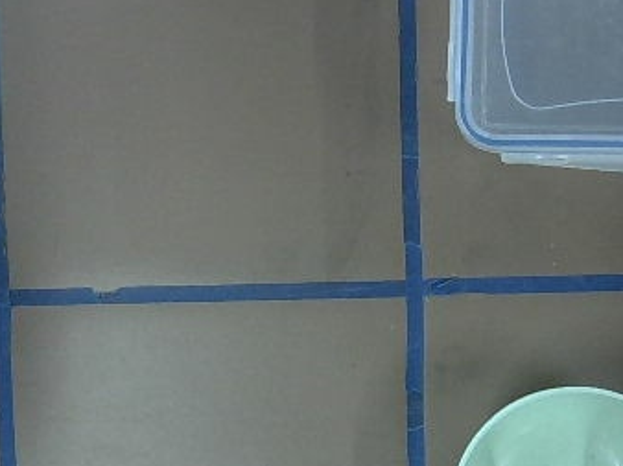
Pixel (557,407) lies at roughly 18.7 in from the camera.
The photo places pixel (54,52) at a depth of 20.2 in.
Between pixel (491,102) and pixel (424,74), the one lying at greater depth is pixel (424,74).
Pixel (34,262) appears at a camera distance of 20.2 in.
